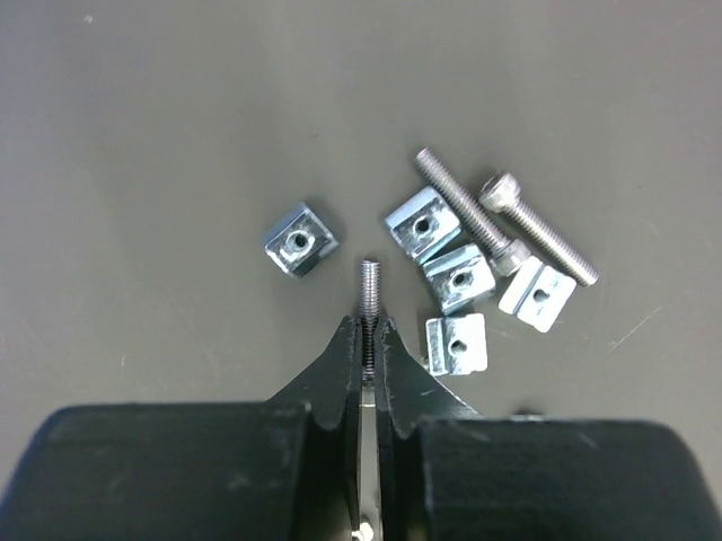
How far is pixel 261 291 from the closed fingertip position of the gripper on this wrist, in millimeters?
39

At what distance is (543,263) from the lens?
0.148m

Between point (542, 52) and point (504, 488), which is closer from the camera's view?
point (504, 488)

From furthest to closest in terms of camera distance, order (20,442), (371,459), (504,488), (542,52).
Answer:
(20,442) → (542,52) → (371,459) → (504,488)

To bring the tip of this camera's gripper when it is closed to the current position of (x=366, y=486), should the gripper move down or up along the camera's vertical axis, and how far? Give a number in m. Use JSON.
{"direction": "down", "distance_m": 0.040}

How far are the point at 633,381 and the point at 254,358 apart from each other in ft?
0.439

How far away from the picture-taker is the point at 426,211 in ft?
0.466

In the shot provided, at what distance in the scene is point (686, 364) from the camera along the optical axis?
153 millimetres

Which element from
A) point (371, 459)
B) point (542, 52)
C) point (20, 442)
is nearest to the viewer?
point (371, 459)

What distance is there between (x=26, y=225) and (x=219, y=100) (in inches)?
3.12

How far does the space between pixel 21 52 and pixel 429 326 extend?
159mm

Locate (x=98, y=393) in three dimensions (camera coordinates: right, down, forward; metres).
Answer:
(-0.096, 0.044, 0.157)

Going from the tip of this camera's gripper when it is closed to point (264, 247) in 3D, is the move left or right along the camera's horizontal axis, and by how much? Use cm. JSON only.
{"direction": "left", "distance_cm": 3.5}

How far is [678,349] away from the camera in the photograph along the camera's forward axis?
0.152m

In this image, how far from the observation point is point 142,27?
0.139m

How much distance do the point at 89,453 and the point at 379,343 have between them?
0.090 m

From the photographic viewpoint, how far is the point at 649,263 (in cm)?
14.8

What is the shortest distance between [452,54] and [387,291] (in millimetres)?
79

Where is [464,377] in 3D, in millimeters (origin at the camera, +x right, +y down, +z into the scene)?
(34, 37, 154)

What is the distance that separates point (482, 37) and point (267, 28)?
6.8 cm

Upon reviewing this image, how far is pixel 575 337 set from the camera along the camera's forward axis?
0.152 m

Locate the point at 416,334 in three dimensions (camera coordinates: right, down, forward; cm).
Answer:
(1.7, 2.2, 15.2)

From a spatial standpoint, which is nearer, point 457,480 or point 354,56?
point 457,480

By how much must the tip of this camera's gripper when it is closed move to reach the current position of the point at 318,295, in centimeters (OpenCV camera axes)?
(-1.7, -1.1, 0.1)

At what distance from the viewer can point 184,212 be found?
5.79 inches

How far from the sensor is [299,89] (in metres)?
0.141

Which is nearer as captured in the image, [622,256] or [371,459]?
[371,459]
